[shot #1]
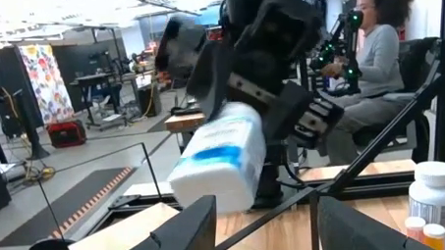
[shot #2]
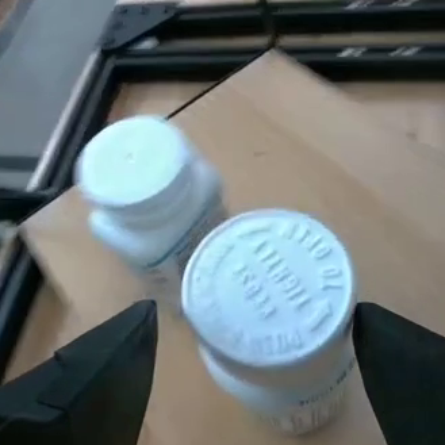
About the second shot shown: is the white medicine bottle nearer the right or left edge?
left
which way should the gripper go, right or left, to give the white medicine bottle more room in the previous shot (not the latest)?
left
